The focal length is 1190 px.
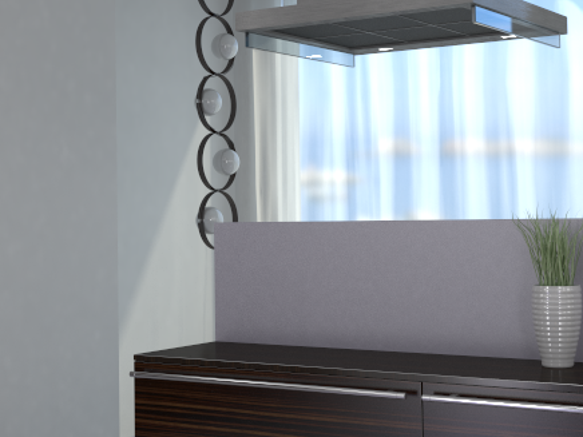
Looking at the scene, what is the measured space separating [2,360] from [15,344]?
102 millimetres

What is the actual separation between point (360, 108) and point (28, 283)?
2.90 metres

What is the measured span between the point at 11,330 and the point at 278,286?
4.96 ft

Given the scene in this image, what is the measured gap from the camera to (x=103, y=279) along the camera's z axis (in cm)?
574

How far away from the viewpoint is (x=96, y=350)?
5.69 metres

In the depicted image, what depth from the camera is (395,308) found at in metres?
4.07

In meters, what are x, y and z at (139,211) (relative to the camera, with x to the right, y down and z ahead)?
(-0.93, -0.04, 7.29)

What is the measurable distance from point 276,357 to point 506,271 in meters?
0.80

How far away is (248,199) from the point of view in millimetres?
8017

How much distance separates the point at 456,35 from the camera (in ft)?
15.7

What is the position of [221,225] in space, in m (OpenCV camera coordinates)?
(-0.26, 0.02, 4.46)

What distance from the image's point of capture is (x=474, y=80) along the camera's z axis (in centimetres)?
706

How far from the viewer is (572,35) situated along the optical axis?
267 inches

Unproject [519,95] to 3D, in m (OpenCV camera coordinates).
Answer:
(1.33, -0.72, 6.93)

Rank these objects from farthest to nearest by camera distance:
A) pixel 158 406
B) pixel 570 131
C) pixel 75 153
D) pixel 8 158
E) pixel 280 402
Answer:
1. pixel 570 131
2. pixel 75 153
3. pixel 8 158
4. pixel 158 406
5. pixel 280 402

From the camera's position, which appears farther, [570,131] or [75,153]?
[570,131]

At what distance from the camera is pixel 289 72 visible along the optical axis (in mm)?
7812

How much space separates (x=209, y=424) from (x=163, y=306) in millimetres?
3609

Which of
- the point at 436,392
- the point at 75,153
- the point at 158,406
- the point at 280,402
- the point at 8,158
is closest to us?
the point at 436,392

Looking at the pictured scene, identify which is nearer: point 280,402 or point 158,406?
point 280,402

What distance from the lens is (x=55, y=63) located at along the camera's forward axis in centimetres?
547

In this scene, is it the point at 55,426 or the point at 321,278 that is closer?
the point at 321,278

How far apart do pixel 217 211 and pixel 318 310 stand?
261cm
